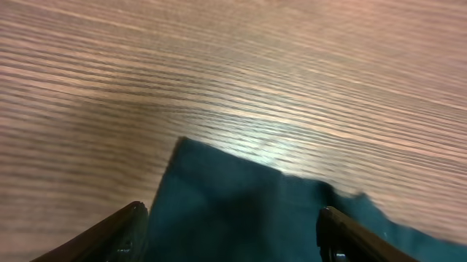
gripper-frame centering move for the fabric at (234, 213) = Right by 1 mm, down by 36 mm
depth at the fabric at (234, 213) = 144 mm
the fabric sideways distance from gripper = Right by 1 mm
